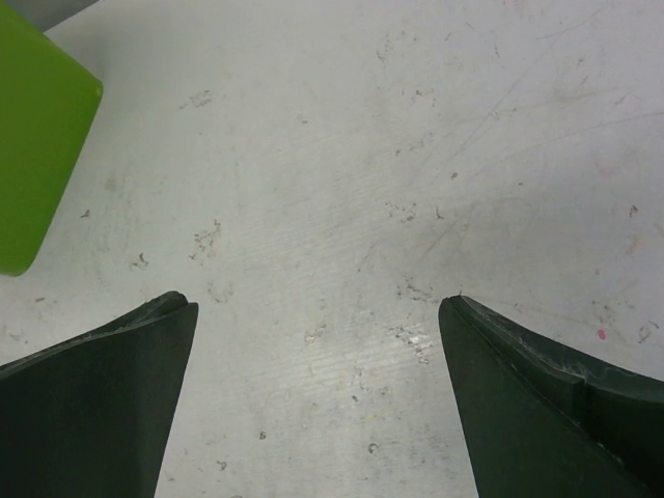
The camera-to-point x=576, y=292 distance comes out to 10.2 in.
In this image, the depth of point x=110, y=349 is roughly 3.7 in.
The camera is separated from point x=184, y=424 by 13.0 in.
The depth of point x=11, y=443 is 2.4 in.
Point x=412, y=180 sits 12.5 in from the camera.
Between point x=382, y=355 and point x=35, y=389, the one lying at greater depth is point x=382, y=355.
